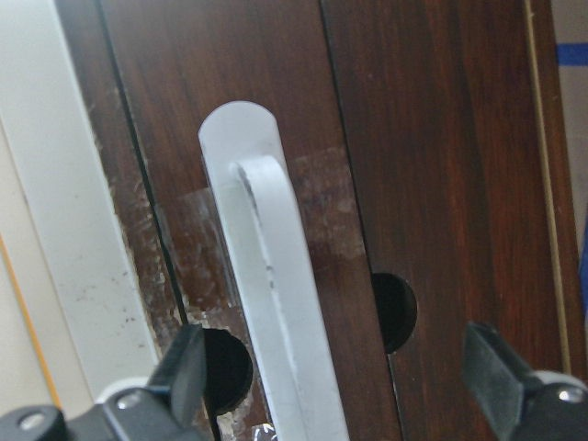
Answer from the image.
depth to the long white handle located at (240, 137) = 6 inches.
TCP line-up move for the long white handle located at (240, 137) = 1 inch left; 3 inches up.
